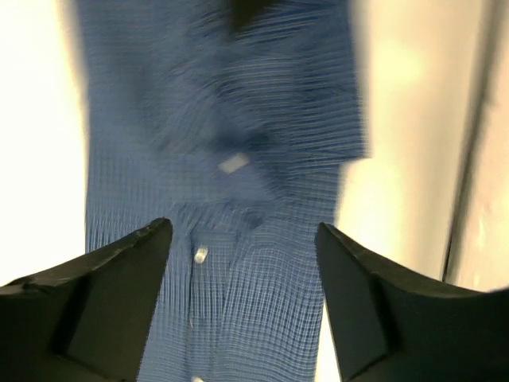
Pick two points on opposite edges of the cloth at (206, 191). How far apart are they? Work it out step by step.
Real span ≈ 28.7 cm
Edges: (87, 191), (336, 191)
Span in the image = 336 - 87 = 249 px
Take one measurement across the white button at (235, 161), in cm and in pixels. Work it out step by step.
Real span ≈ 3.1 cm
Edges: (222, 170), (246, 156)
Span in the image = √((246 - 222)² + (170 - 156)²) = 28 px
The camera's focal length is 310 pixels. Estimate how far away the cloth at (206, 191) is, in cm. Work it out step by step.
Distance from the camera = focal length × real span / span in the image = 310 × 28.7 / 249 = 35.7 cm
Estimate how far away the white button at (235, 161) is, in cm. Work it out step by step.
Distance from the camera = focal length × real span / span in the image = 310 × 3.1 / 28 = 34.3 cm
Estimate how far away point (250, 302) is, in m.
0.37
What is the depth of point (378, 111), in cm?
33.1
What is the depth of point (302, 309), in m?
0.36
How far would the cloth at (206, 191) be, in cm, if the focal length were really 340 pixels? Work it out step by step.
Distance from the camera = focal length × real span / span in the image = 340 × 28.7 / 249 = 39.2 cm
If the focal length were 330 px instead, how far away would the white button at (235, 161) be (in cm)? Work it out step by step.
Distance from the camera = focal length × real span / span in the image = 330 × 3.1 / 28 = 36.5 cm
